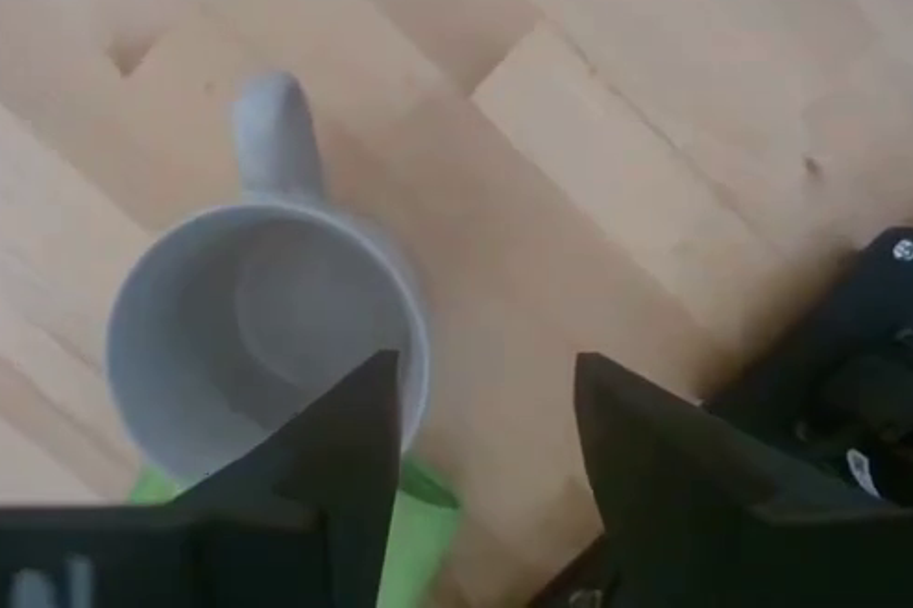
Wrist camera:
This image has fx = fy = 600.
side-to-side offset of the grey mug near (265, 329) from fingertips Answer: 8.5 centimeters left
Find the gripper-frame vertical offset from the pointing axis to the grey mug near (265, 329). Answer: 5.2 centimeters down
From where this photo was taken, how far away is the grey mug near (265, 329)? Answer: approx. 24.7 centimeters
